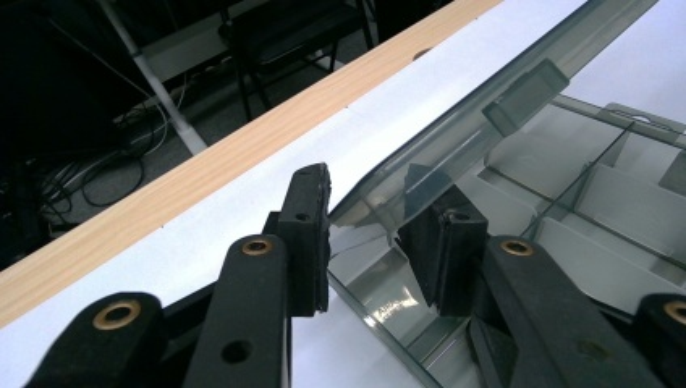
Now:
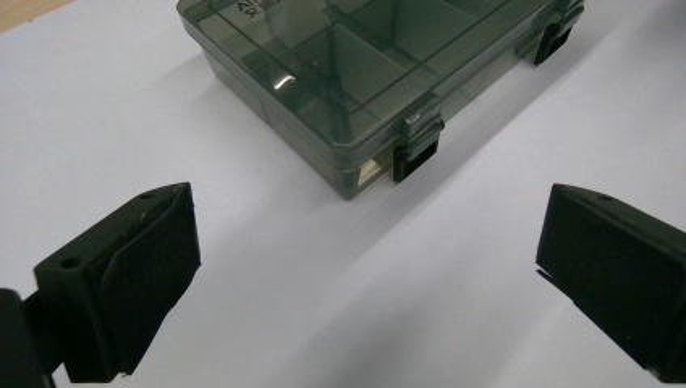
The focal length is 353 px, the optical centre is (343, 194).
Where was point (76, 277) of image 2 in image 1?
on the gripper
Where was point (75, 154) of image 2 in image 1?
out of view
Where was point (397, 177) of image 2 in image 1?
out of view
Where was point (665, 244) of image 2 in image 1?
on the gripper
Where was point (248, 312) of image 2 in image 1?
out of view
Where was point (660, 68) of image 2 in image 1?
out of view
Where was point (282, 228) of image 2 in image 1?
out of view
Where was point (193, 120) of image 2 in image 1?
[321, 355]
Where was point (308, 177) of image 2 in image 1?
out of view
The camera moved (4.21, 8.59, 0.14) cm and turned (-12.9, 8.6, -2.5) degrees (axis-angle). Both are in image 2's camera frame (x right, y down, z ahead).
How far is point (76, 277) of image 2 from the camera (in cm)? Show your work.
Match in image 1: it moves with the camera, so can't triangulate
Depth ≈ 5.6 cm
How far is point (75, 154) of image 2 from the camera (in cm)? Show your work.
Match in image 1: out of view, so can't triangulate
Depth ≈ 19.6 cm
